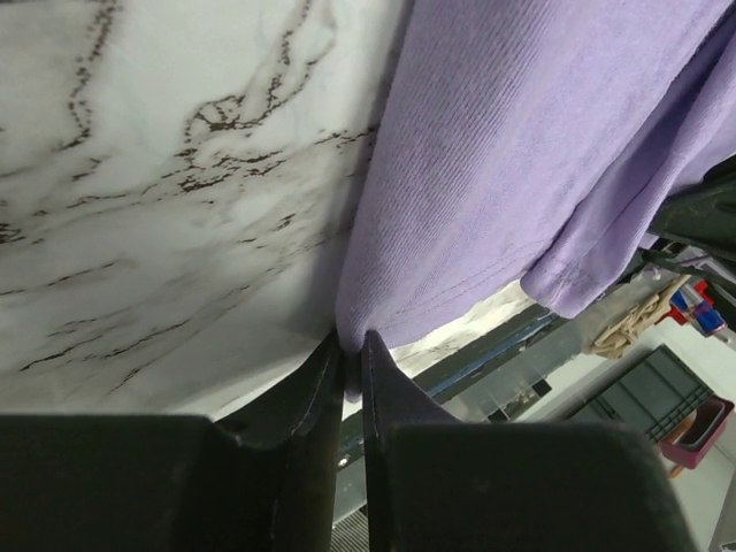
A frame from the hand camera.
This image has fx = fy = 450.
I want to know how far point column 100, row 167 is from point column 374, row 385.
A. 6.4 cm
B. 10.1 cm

A

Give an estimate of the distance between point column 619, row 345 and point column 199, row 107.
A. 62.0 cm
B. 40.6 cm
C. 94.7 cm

C

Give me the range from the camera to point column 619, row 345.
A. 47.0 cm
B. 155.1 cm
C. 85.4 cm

C

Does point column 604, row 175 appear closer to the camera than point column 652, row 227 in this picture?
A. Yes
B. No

A

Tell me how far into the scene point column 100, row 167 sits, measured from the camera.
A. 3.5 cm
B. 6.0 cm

B

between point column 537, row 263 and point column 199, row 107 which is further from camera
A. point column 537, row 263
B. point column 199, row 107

A

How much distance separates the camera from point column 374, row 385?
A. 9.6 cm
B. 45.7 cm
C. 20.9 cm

A

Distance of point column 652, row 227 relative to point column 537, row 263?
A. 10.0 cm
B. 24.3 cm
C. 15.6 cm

A

